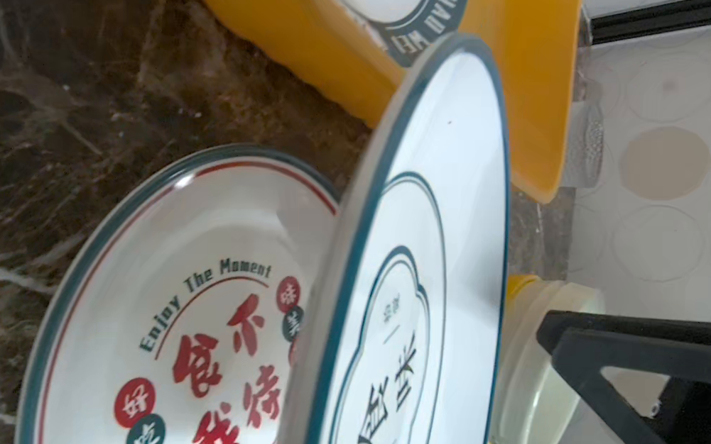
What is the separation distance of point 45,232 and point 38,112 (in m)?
0.039

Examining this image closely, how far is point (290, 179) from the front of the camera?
22.0cm

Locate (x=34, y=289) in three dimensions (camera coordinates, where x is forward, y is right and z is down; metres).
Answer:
(0.149, -0.112, 0.022)

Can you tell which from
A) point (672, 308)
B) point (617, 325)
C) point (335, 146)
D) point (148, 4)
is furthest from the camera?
point (672, 308)

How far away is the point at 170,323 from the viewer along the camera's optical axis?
187 millimetres

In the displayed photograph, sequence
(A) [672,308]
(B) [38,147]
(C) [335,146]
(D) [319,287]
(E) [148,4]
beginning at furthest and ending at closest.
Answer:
(A) [672,308], (C) [335,146], (E) [148,4], (B) [38,147], (D) [319,287]

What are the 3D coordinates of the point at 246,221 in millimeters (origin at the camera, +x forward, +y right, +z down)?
(213, -52, 0)

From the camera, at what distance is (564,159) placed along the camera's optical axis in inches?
17.32

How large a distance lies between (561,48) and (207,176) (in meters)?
0.350

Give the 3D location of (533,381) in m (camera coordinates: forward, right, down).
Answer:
(0.287, 0.095, 0.083)

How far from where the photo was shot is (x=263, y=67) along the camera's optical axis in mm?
236

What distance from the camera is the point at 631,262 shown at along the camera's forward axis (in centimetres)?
78.5

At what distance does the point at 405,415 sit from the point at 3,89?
17.3cm

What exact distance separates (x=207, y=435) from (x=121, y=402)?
1.98 inches

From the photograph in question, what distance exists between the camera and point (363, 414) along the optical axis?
14.3 centimetres

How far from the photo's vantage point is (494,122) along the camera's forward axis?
0.588 feet

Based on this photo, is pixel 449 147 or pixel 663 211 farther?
pixel 663 211

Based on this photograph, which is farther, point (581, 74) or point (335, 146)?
point (581, 74)

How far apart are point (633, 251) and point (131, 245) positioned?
78.8 cm

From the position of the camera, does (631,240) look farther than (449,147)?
Yes

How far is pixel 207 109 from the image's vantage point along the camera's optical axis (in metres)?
0.209

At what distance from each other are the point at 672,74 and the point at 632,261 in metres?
0.270

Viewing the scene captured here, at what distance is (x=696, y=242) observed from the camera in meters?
0.754
